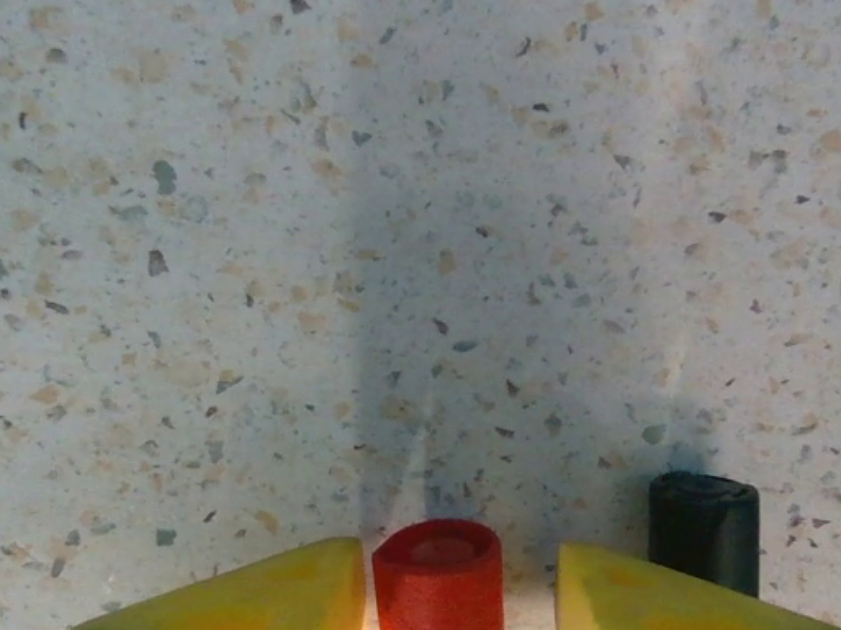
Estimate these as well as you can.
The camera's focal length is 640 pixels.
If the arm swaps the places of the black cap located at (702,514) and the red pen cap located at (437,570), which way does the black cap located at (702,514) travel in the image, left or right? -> left
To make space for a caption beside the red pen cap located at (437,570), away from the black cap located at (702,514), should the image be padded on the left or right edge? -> left
